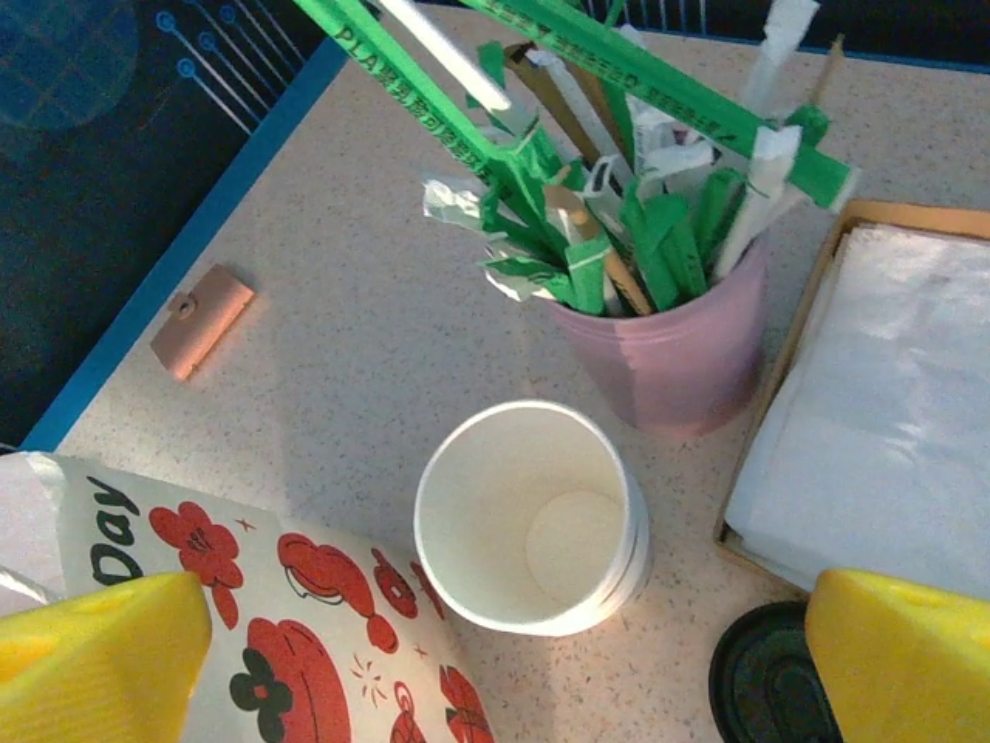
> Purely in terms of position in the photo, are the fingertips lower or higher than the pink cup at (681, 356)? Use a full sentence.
The fingertips are lower in the photo.
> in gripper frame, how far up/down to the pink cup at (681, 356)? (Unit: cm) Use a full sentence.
The up/down offset of the pink cup at (681, 356) from the tool axis, in the gripper's own frame, is 4.2 cm down.
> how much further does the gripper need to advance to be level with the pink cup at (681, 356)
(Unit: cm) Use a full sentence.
Measured along the approach axis, the fingertips are short of the pink cup at (681, 356) by 18.6 cm.
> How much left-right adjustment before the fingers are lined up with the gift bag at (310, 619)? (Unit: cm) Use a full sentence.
Lining my fingers up with the gift bag at (310, 619) takes a sideways move of 7.7 cm left.
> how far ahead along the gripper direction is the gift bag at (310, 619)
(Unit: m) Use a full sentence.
Measured along the approach axis, the fingertips are short of the gift bag at (310, 619) by 0.106 m.
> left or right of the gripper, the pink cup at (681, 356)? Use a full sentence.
The pink cup at (681, 356) lies to the gripper's right.
